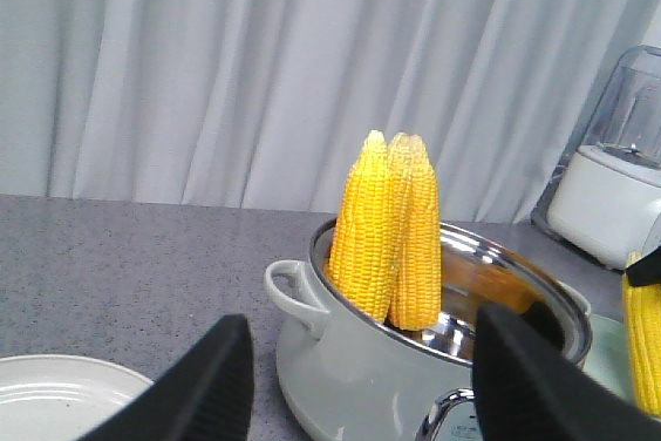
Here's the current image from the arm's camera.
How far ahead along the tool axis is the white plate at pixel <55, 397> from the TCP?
24.1 cm
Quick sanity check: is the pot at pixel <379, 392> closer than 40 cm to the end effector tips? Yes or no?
yes
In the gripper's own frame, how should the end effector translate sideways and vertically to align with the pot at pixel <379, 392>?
right 1.7 cm, then down 18.9 cm
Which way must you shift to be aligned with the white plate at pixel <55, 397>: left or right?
left
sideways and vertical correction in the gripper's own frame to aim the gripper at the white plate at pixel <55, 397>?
left 21.3 cm, then down 20.6 cm
